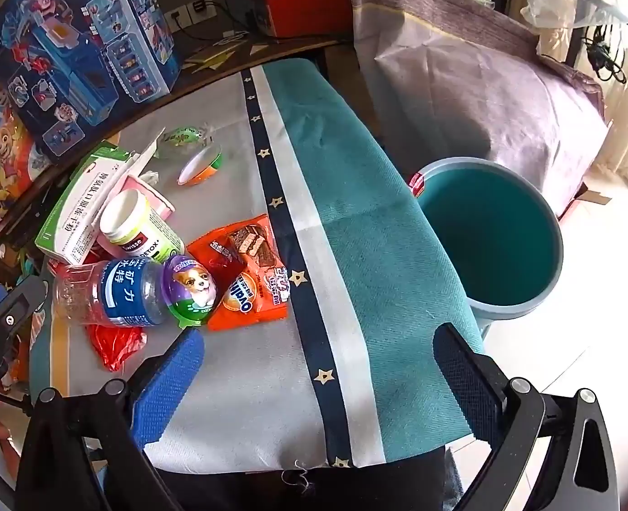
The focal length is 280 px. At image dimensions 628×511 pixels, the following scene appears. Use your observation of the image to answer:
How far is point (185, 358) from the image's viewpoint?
0.093 metres

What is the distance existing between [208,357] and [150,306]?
6.5 cm

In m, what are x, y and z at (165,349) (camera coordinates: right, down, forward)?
(-0.140, 0.089, 0.226)

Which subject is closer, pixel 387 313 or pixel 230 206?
pixel 387 313

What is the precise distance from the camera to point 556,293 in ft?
1.972

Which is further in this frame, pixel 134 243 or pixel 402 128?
pixel 402 128

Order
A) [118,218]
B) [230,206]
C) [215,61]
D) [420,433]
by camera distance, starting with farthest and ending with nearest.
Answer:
[215,61] > [230,206] > [118,218] > [420,433]

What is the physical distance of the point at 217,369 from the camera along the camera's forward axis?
20.8cm

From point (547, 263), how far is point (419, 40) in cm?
50.2

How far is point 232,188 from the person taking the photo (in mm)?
310

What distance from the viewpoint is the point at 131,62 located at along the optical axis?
1.257 feet

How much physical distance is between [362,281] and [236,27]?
94.6cm

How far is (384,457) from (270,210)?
9.91 inches

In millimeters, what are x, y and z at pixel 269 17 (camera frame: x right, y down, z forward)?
(-108, -559, 473)

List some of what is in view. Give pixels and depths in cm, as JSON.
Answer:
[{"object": "teal bin", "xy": [495, 248], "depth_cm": 40.2}, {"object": "orange snack packet", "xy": [250, 275], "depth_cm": 21.5}, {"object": "purple-grey bag", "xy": [472, 80], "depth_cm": 36.6}, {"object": "purple toy egg", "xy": [193, 287], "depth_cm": 20.9}, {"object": "bottle", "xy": [109, 293], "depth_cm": 19.0}]

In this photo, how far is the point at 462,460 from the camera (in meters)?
0.464

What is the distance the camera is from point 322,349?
0.205m

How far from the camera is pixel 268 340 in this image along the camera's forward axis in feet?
0.707
